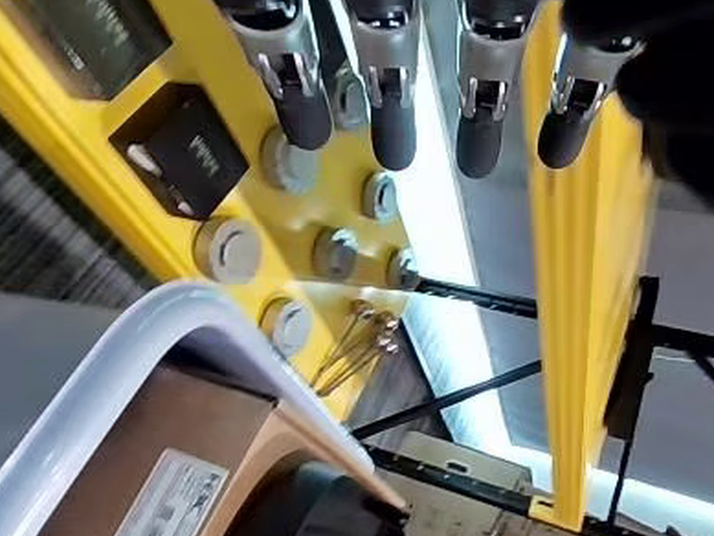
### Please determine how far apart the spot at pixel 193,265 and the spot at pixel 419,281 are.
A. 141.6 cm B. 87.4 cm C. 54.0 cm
C.

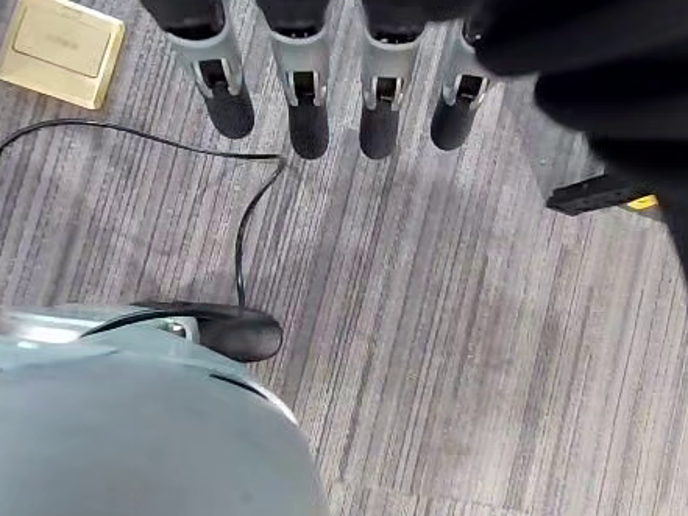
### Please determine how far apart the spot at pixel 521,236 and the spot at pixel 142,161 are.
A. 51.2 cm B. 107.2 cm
A.

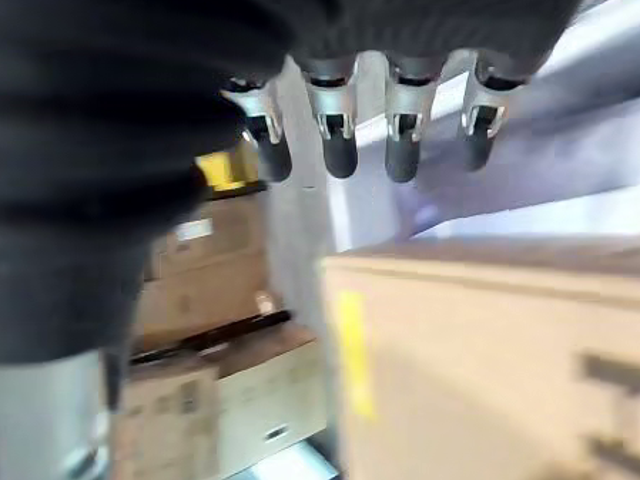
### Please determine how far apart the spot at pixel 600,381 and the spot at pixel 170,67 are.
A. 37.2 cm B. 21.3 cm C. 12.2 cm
B.

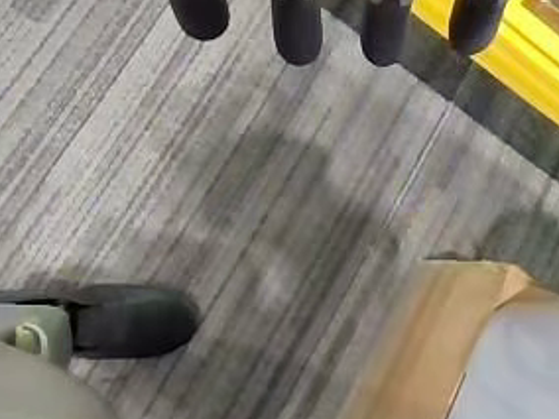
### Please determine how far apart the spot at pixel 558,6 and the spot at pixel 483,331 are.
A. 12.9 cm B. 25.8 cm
B.

